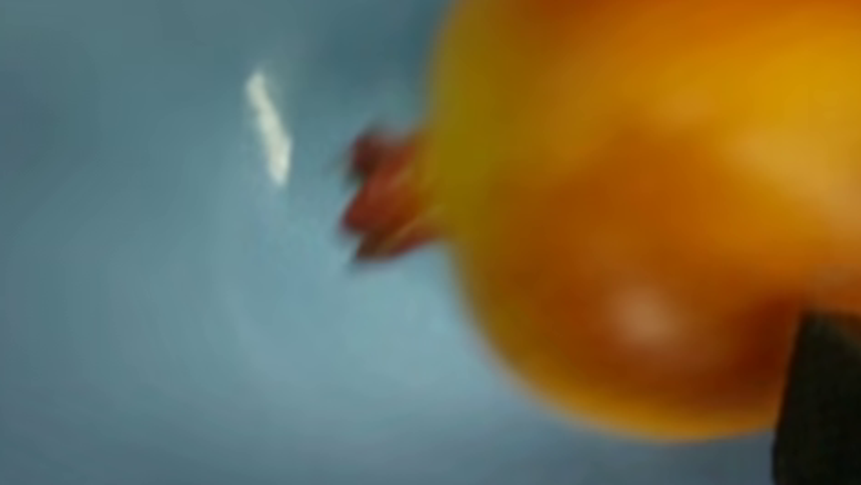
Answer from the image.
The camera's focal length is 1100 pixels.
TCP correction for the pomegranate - Right by 1.4 inches and up by 0.8 inches.
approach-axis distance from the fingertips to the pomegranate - 0.8 inches.
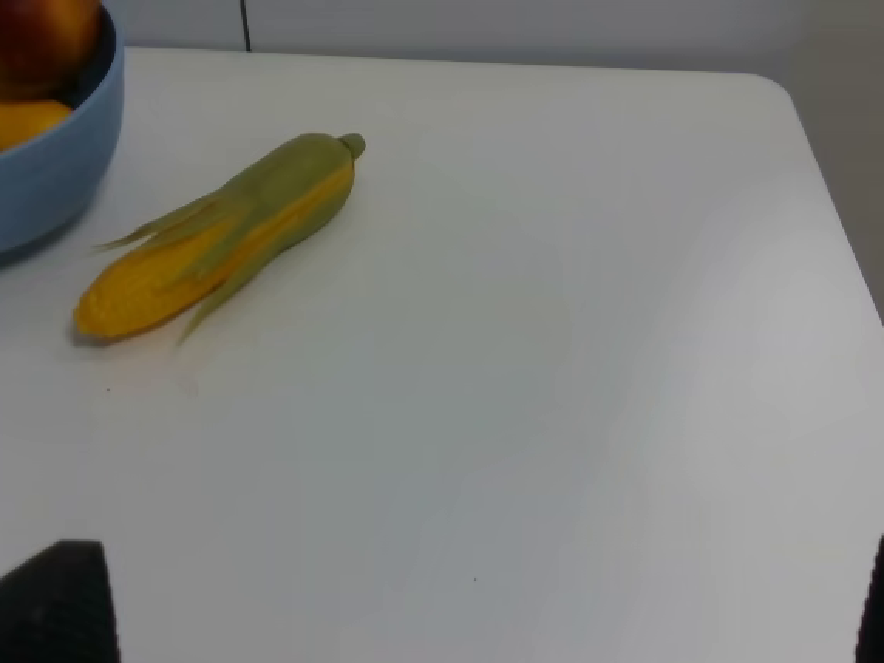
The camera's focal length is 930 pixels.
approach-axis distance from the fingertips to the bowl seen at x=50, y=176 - 15.1 inches.
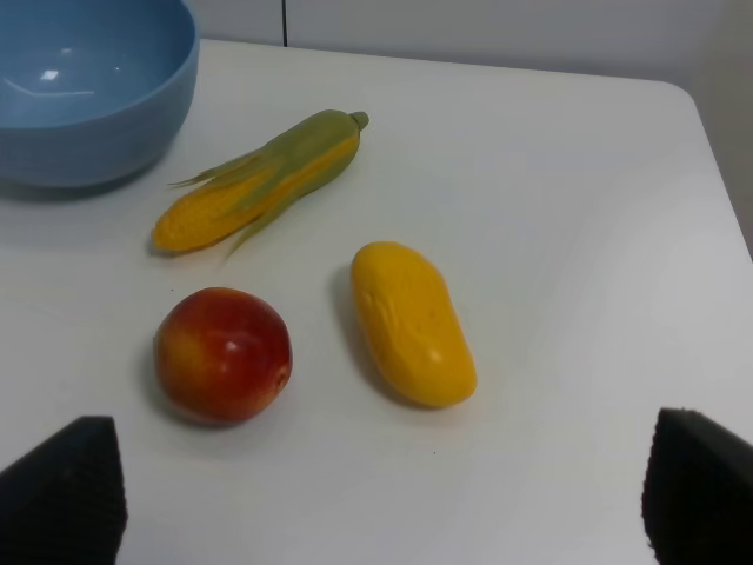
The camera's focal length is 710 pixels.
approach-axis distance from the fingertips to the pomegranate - 9.5 inches.
